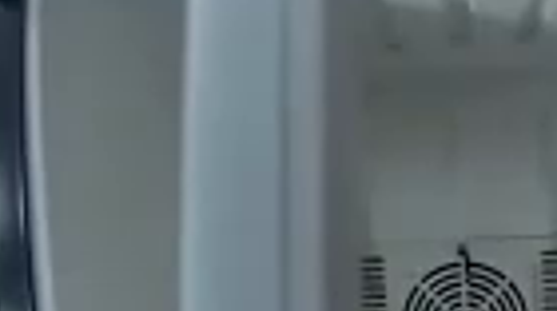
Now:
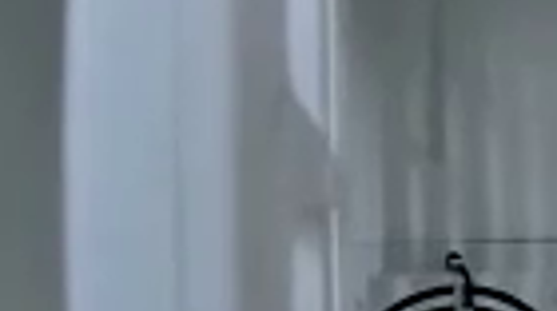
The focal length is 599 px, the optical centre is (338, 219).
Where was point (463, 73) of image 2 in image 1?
[464, 147]
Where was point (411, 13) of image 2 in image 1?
[436, 116]
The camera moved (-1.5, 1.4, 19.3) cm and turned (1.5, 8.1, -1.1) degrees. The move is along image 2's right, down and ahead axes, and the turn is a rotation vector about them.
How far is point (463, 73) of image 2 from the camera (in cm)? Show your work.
In image 1: (464, 147)
Lens distortion: small
Without the rotation = (464, 147) rotated by (-1.5, -8.1, 1.1) degrees = (379, 166)
Parallax in y = 166 - 73 = 93 px
Pixels from centre = 166 - 219 = -53 px
Depth = (focal length * move down - pixels from centre * move ahead) / parallax = (599 * 1.4 - (-53) * 19.3) / 93 = (838.6 - (-1022.9)) / 93 = 1861.5 / 93 = 20.0 cm
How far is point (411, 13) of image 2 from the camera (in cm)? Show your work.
In image 1: (436, 116)
Lens distortion: too large to triangulate
Depth ≈ 20.1 cm
